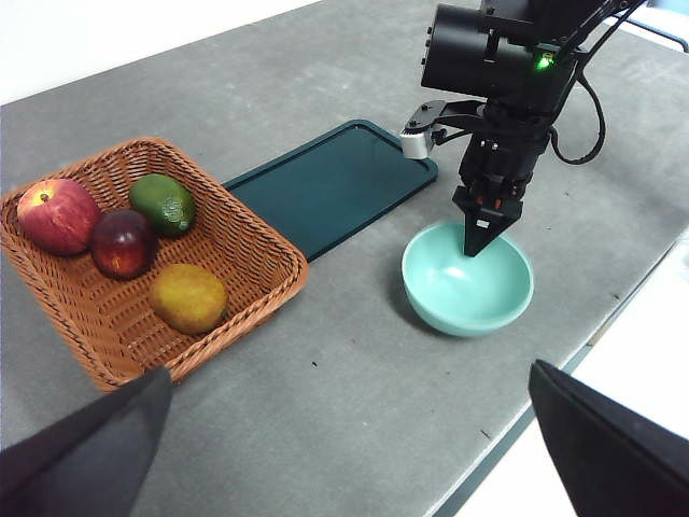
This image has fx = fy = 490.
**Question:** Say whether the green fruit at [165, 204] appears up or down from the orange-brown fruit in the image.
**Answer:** up

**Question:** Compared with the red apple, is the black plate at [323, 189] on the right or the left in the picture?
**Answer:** right

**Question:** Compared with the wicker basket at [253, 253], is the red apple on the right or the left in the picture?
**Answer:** left

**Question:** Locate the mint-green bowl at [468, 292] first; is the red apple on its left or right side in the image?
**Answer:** left

